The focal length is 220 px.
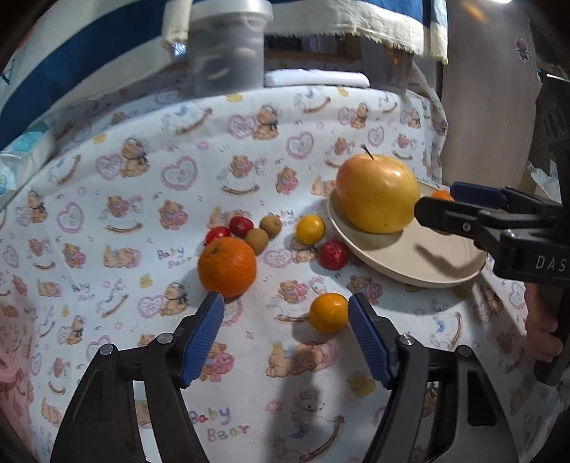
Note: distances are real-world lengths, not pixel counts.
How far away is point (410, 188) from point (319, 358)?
162 millimetres

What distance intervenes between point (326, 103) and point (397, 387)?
256 millimetres

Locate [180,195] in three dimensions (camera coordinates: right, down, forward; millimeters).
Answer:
(-101, -41, 196)

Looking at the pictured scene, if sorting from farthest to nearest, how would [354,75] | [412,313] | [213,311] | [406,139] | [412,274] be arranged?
[406,139] > [354,75] > [412,274] > [412,313] > [213,311]

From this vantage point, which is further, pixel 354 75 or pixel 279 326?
pixel 354 75

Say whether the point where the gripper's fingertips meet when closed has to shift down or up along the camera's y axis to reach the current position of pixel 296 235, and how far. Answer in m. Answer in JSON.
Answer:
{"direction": "up", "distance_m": 0.037}

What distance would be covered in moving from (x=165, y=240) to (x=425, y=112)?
0.454 meters

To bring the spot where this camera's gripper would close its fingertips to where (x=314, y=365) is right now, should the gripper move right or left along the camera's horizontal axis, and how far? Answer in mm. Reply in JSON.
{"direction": "right", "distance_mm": 21}

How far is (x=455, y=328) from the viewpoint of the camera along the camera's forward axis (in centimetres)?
12.9

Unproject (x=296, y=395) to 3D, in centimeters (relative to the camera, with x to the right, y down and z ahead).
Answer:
(0.8, 10.0, 11.2)

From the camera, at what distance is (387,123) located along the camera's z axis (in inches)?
10.60

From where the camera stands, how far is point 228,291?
16.0 centimetres

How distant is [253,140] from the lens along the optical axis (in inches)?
7.96

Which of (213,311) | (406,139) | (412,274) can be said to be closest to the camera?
(213,311)

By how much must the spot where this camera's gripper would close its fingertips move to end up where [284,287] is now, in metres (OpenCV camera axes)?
(0.001, 0.007, 0.050)

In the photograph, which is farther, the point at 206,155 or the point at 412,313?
the point at 206,155

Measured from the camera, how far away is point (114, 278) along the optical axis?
0.187 m

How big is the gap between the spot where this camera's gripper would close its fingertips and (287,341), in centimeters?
4.1

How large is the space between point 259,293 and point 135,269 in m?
0.142

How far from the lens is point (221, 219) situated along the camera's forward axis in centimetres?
23.0

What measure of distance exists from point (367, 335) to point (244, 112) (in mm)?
202

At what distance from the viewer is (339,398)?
0.108 metres

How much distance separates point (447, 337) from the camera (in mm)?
125

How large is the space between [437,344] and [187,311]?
0.204 meters

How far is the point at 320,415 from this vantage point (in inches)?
3.95

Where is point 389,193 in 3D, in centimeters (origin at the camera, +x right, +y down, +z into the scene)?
(9.1, -3.8, 17.1)

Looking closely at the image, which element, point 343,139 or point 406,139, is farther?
point 406,139
